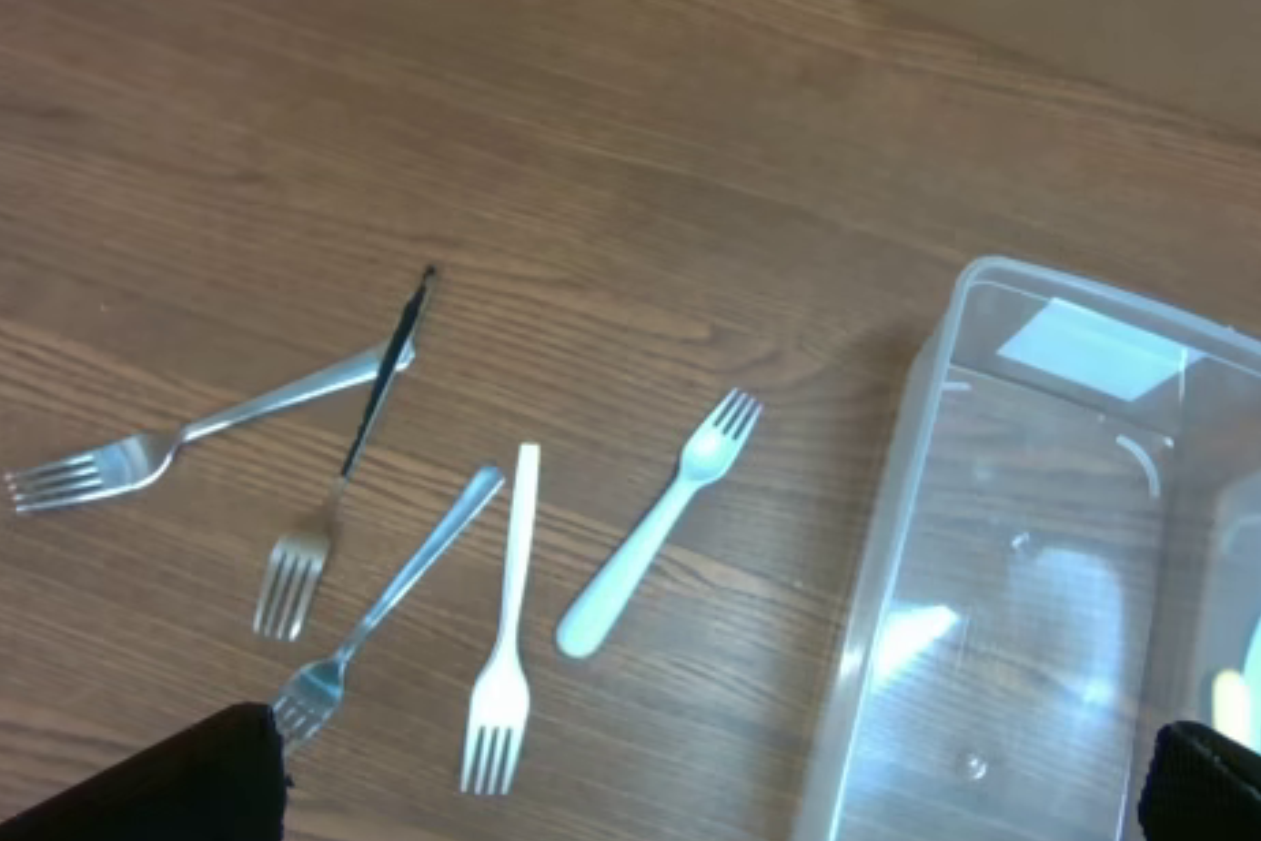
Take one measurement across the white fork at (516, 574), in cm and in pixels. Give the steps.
Actual size ≈ 16.8 cm
Edges: (488, 792), (534, 445)
Size in pixels = √((534 - 488)² + (792 - 445)²) = 350 px
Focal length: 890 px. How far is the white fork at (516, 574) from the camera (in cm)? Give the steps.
Depth = focal length · actual size / size in pixels = 890 · 16.8 / 350 = 42.7 cm
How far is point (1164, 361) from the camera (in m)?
0.44
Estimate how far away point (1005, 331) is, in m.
0.46
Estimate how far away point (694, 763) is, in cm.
42.5
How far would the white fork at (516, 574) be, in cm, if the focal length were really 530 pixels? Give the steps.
Depth = focal length · actual size / size in pixels = 530 · 16.8 / 350 = 25.4 cm
